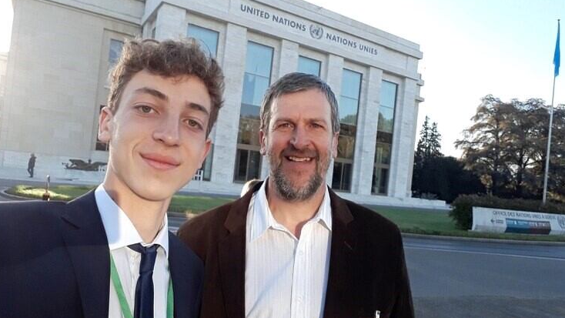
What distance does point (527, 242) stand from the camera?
1638cm

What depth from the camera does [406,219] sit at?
19.9m

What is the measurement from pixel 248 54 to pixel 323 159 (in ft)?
97.8

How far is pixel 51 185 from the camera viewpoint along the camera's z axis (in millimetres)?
19272

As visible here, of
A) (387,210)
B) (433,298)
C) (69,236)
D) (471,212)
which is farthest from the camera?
(387,210)

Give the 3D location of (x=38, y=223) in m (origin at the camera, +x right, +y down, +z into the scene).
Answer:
(-0.83, 0.22, 1.39)

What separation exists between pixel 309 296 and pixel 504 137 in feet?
171

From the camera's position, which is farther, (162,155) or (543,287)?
(543,287)

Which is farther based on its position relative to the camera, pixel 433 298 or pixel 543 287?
pixel 543 287

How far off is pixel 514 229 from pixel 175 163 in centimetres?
2001

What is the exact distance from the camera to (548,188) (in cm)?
4545

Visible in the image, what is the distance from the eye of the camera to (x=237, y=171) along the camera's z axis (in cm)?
3093

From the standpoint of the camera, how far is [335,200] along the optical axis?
246cm

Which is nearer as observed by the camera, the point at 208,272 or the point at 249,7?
the point at 208,272

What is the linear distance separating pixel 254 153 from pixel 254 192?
95.5 feet

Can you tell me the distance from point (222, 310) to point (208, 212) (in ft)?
2.13

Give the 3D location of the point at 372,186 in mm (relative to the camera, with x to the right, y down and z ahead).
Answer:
(8213, 2538, 37050)

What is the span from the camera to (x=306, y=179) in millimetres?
2404

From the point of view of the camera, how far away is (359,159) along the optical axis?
35.4 metres

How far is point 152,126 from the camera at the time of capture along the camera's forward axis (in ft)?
5.37

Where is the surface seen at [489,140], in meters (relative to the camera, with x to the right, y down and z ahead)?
(24.87, -2.22, 48.64)

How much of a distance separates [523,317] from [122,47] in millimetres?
6975

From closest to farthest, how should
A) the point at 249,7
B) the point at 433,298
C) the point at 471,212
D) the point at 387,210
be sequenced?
the point at 433,298, the point at 471,212, the point at 387,210, the point at 249,7
